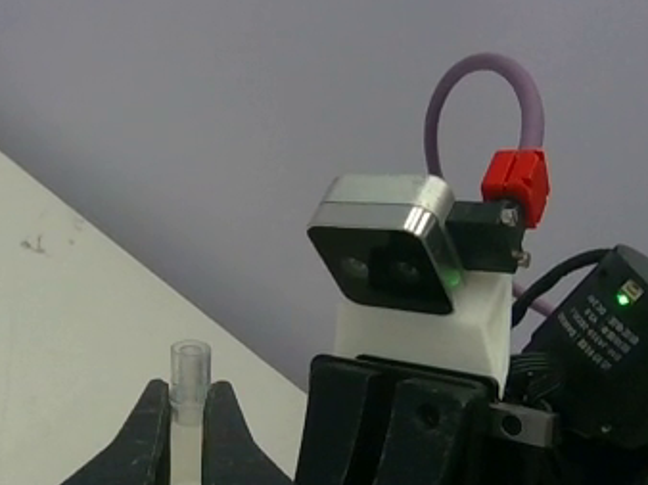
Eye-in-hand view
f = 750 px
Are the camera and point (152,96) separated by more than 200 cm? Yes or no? no
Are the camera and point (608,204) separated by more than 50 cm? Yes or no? yes
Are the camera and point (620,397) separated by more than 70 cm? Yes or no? no
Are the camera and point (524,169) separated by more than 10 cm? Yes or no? yes
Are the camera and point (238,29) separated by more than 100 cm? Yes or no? no
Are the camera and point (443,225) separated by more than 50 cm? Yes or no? no
